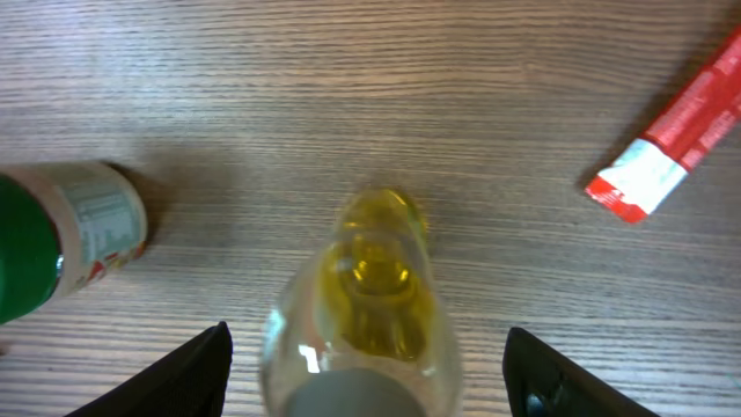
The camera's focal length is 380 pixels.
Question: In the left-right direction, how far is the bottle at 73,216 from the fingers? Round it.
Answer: 5 inches to the left.

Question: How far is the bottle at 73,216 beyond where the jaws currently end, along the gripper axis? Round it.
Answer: Roughly 3 inches.

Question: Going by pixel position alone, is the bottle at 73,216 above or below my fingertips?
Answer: Above.

